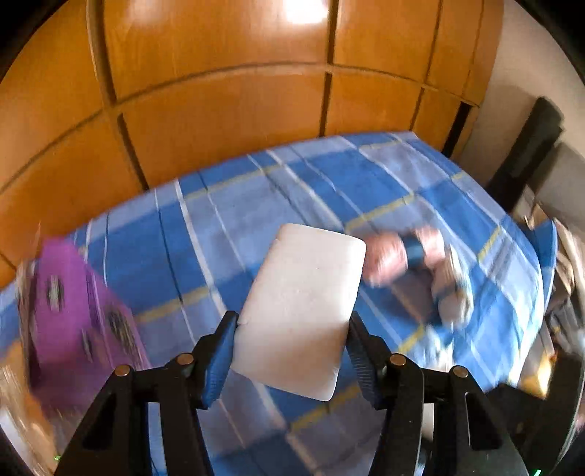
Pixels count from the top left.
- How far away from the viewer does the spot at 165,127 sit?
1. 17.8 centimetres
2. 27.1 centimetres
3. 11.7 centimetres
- 2
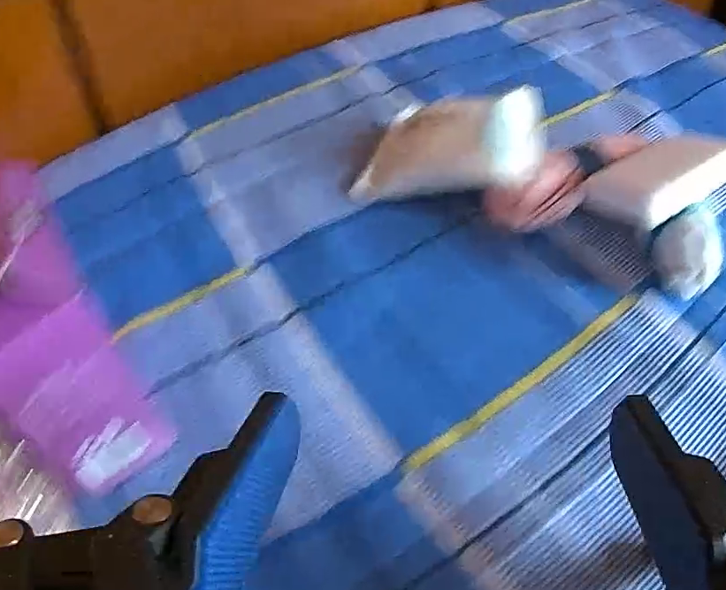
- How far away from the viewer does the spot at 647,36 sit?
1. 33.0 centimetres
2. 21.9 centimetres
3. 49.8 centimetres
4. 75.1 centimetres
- 3
